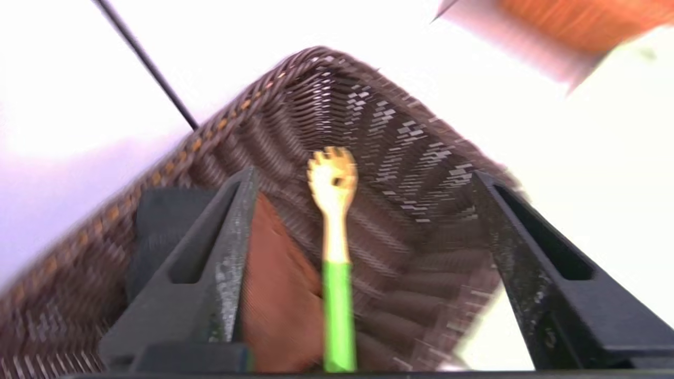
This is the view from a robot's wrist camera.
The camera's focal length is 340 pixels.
**Question:** Please tell me the depth of the spot at pixel (345, 309) as seen from the camera.
A) 24 cm
B) 37 cm
C) 15 cm
**Answer:** A) 24 cm

**Question:** what is the distance from camera to the spot at pixel (316, 268) minus the distance to the spot at pixel (156, 31)
A) 6 cm
B) 25 cm
C) 12 cm
D) 3 cm
**Answer:** C) 12 cm

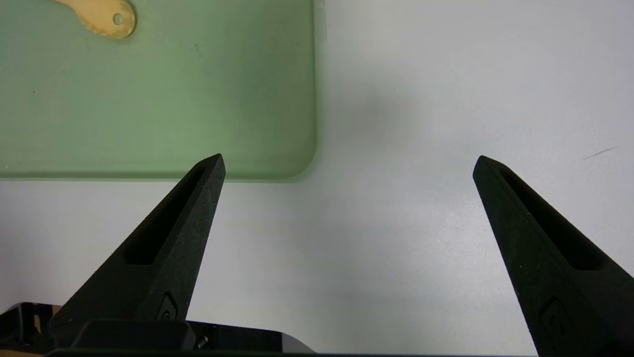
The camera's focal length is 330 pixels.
**Question:** Please tell me the depth of the spot at pixel (323, 192) as seen from the camera.
A) 16 cm
B) 27 cm
**Answer:** B) 27 cm

**Question:** what is the distance from camera to the spot at pixel (95, 155) minus the distance to the spot at pixel (485, 246)
A) 3 cm
B) 6 cm
**Answer:** B) 6 cm

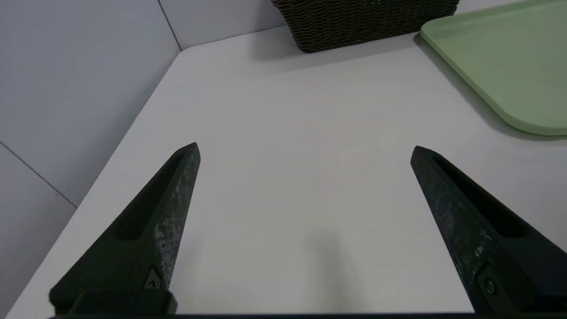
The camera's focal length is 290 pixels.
**Question:** Please tell me the depth of the spot at pixel (509, 28) as seen from the camera.
A) 10 cm
B) 71 cm
C) 37 cm
D) 19 cm
**Answer:** C) 37 cm

**Question:** what is the distance from camera to the spot at pixel (316, 180) minus the distance to the spot at pixel (110, 282)
A) 10 cm
B) 36 cm
C) 19 cm
**Answer:** C) 19 cm

